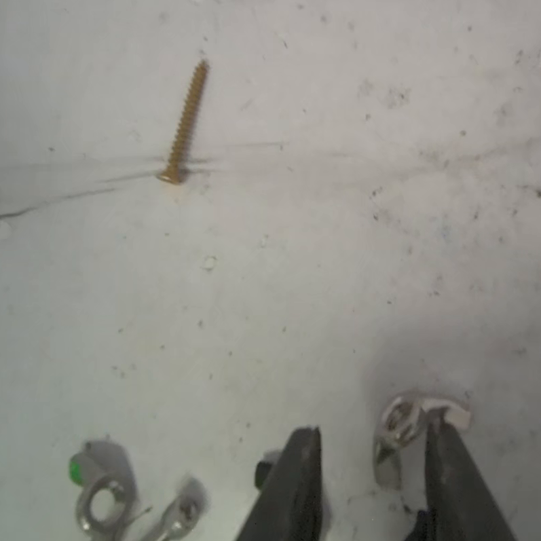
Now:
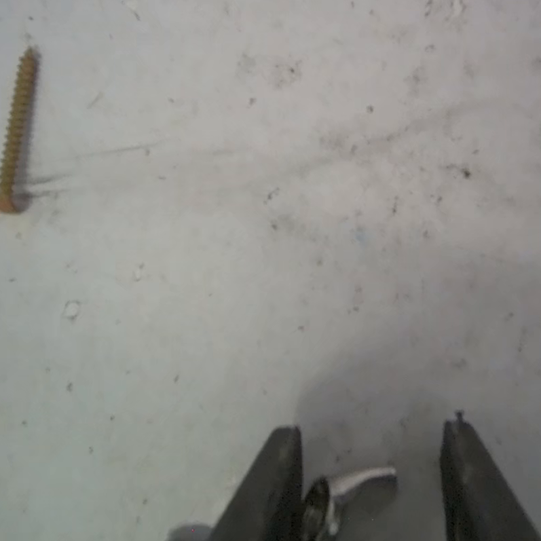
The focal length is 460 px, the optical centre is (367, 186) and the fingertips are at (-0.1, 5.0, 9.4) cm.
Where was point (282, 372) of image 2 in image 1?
[369, 336]
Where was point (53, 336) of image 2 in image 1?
[192, 282]
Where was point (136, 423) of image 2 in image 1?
[248, 360]
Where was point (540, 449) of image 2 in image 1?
out of view
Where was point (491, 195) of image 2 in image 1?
out of view
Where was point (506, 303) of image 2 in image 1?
out of view
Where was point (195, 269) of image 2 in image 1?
[308, 243]
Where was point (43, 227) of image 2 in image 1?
[195, 197]
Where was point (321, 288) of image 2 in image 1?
[409, 272]
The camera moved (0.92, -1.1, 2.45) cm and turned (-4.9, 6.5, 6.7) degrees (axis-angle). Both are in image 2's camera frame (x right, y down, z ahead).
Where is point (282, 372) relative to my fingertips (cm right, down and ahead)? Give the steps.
Same point in image 1: (369, 336)
Lens distortion: small
Corrected for the turn = (369, 336) rotated by (4.9, -6.5, -6.7) degrees = (332, 296)
Disparity in y = 296 - 372 = -76 px
Pixels from centre = 296 - 186 = 110 px
Depth = (focal length * move down - pixels from centre * move ahead) / disparity = (460 * (-1.1) - 110 * 2.45) / (-76) = (-506 - 269.5) / (-76) = -775.5 / (-76) = 10.2 cm
Right of the camera: about -1.9 cm
Down from the camera: about 3.9 cm
From the fingertips = (right, down, depth) - fingertips = (-1.9, 3.9, 10.2) - (-0.1, 5.0, 9.4) = (-1.8, -1.1, 0.8) cm
Would the fingertips close on that exact spot? maybe
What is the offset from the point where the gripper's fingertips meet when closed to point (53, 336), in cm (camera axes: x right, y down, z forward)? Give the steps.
Same point in image 1: (192, 282)
Lens distortion: small
Corrected for the turn = (192, 282) rotated by (4.9, -6.5, -6.7) degrees = (144, 269)
Disparity in x = 144 - 53 = 91 px
Pixels from centre = 144 - 367 = -223 px
Depth = (focal length * move right - pixels from centre * move ahead) / disparity = (460 * 0.92 - (-223) * 2.45) / 91 = (423.2 - (-546.35)) / 91 = 969.55 / 91 = 10.7 cm
Right of the camera: about -7.4 cm
Down from the camera: about 3.2 cm
From the fingertips = (right, down, depth) - fingertips = (-7.4, 3.2, 10.7) - (-0.1, 5.0, 9.4) = (-7.3, -1.8, 1.3) cm
Would the fingertips close on that exact spot? no
